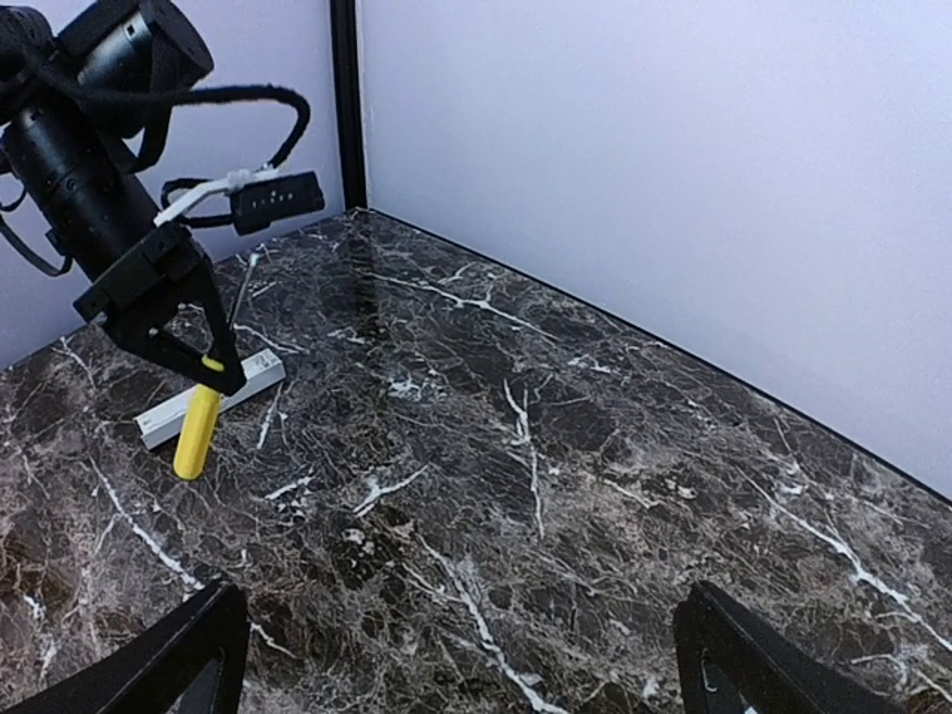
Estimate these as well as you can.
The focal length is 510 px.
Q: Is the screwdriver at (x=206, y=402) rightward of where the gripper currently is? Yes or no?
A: No.
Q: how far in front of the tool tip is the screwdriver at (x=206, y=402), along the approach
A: Approximately 0.178 m.
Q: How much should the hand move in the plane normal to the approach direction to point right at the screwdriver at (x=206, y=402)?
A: Left by 0.155 m / down by 0.057 m.
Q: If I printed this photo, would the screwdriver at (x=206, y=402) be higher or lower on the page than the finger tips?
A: Higher.
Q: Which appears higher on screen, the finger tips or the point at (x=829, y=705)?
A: The finger tips.
